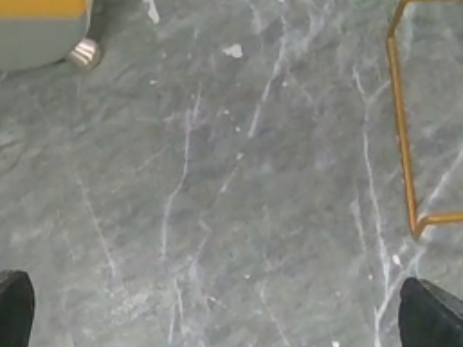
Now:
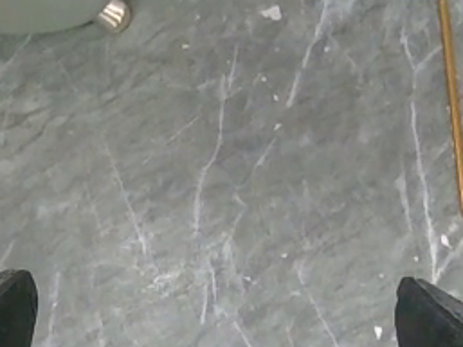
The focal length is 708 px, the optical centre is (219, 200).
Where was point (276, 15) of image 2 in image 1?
[237, 53]
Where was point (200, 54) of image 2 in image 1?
[167, 89]
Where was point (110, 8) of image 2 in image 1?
[82, 46]
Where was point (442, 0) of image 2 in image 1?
[390, 39]
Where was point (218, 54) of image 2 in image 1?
[184, 89]
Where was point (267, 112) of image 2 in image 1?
[230, 142]
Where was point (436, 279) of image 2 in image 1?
[389, 296]
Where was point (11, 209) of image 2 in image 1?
out of view
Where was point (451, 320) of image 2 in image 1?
on the gripper
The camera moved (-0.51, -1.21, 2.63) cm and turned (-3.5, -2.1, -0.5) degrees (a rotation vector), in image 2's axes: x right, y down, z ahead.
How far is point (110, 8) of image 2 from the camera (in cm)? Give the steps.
Match in image 1: (82, 46)
Lens distortion: small
With the camera's turn undone = (82, 46) rotated by (3.5, 2.1, 0.5) degrees = (108, 0)
Disparity in y = 0 - 8 = -8 px, too small to triangulate
Estimated depth ≈ 47.8 cm
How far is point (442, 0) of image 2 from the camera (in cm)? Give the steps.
Match in image 1: (390, 39)
Lens distortion: small
With the camera's turn undone = (390, 39) rotated by (3.5, 2.1, 0.5) degrees = (422, -7)
Disparity in x = 422 - 442 = -20 px
Pixels from centre = 422 - 219 = 203 px
Depth = (focal length × move right - pixels from centre × move ahead) / disparity = (708 × (-0.51) - 203 × 2.63) / (-20) = (-361.08 - 533.89) / (-20) = -894.97 / (-20) = 44.7 cm
